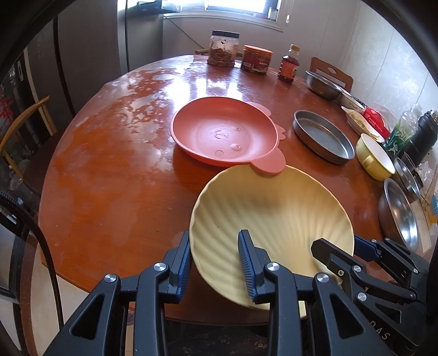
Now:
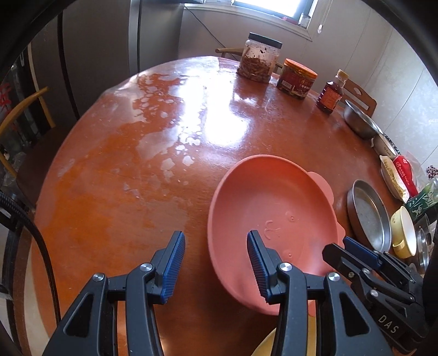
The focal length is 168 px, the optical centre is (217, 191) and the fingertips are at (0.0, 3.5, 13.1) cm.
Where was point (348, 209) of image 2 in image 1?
[298, 134]
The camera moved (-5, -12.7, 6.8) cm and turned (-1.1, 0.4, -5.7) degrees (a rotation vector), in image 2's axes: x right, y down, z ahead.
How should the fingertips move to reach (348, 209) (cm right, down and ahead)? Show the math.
Match in image 1: (298, 134)
Lens distortion: too large to triangulate
Depth ≈ 19.2 cm
Right of the camera ≈ 19.4 cm
Down from the camera ≈ 2.7 cm
From the fingertips = (right, down, depth) - fingertips = (19.4, 2.7, 19.2) - (0.0, 3.5, 13.1) = (19.4, -0.8, 6.1) cm
Between the fingers? no
